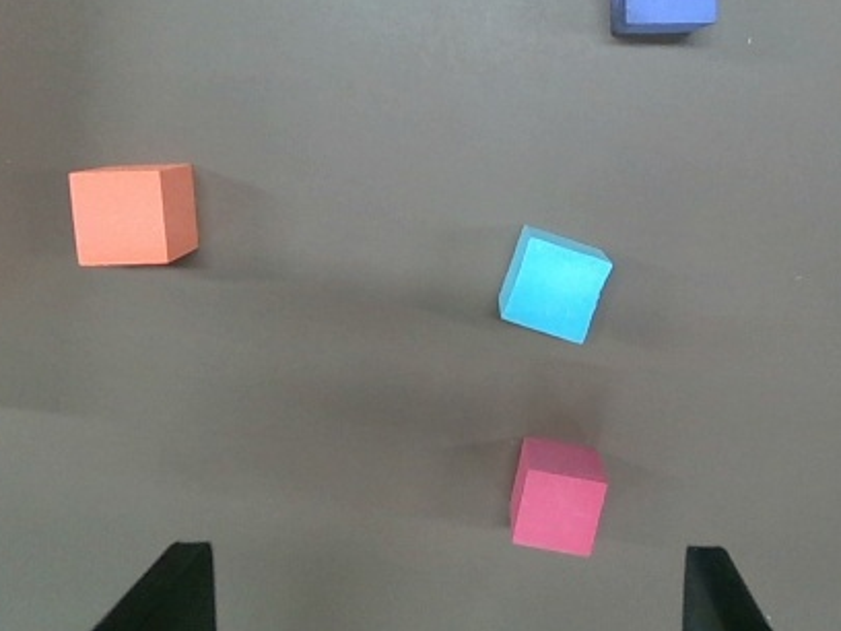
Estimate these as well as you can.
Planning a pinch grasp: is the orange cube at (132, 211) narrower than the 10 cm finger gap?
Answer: Yes.
